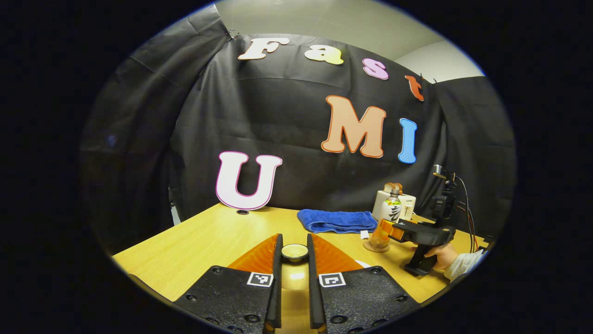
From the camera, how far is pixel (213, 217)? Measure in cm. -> roughly 45.7 cm
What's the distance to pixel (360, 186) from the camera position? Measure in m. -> roughly 0.683 m
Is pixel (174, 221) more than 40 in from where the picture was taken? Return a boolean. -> false
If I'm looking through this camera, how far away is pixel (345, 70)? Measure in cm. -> roughly 64.5 cm
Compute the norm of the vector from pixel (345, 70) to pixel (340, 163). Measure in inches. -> roughly 24.5 in
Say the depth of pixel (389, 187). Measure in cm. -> roughly 57.2 cm
